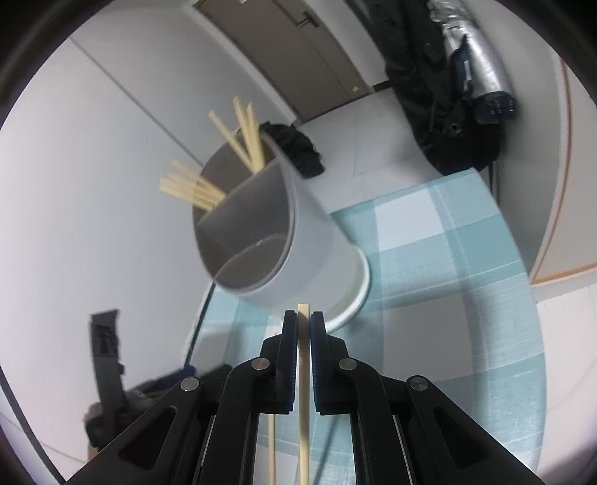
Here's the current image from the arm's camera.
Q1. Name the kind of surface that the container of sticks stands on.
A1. A checkered cloth-covered table

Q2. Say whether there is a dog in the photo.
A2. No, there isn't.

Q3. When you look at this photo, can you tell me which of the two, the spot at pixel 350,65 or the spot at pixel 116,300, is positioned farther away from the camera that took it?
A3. The spot at pixel 350,65

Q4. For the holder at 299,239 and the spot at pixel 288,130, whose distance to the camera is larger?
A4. The spot at pixel 288,130

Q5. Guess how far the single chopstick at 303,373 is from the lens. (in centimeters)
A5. 11.3 centimetres

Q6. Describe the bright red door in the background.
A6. The door in the background is not bright red but a dull grey-brown.

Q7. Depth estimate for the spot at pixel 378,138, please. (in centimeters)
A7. 121.9 centimetres

